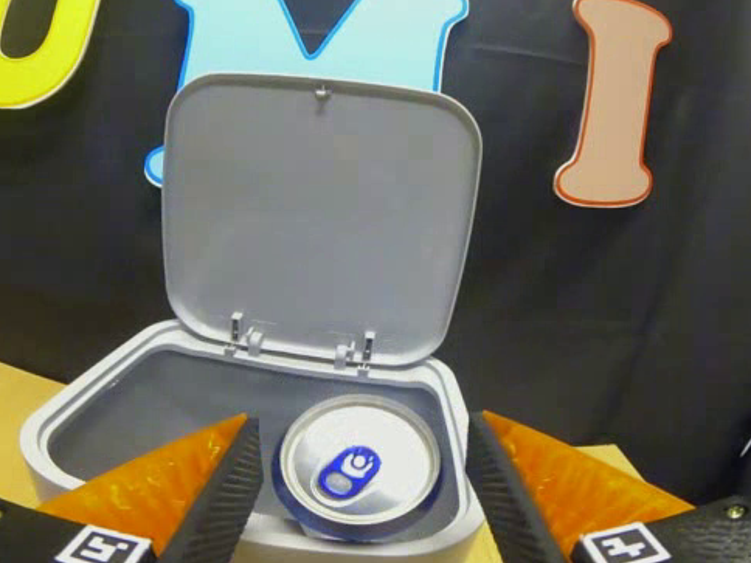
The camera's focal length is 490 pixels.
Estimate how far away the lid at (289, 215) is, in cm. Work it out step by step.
Actual span: about 19.2 cm
Edges: (163, 202), (467, 235)
Span in pixels = sqrt((467 - 163)^2 + (235 - 202)^2) = 306 px
Distance from the camera = focal length * actual span / span in pixels = 490 * 19.2 / 306 = 30.7 cm
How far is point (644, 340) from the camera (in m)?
0.57
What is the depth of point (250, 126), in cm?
27.4
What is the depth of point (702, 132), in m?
0.52
